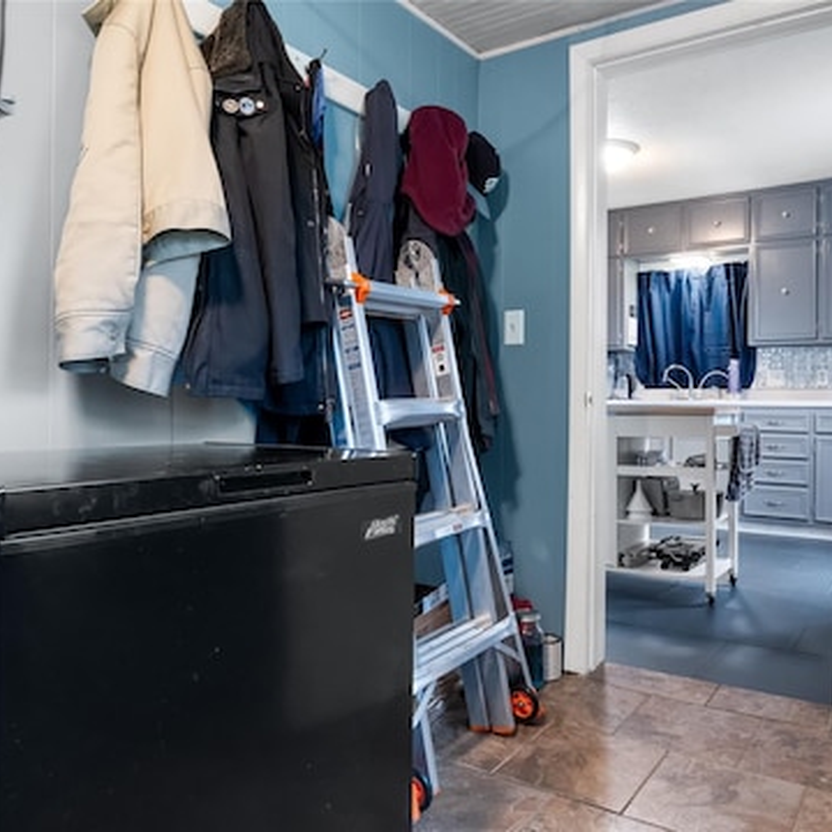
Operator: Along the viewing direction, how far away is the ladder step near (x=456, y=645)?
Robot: I'd say 245.0 cm.
